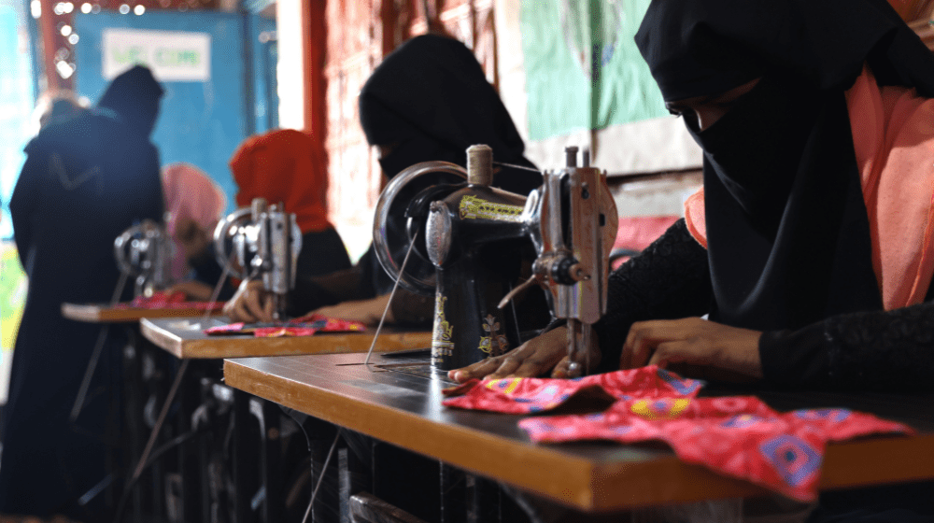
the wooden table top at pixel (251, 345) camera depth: 2.10 meters
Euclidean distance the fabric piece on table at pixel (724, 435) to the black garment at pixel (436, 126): 1.17 meters
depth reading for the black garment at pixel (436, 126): 2.25 meters
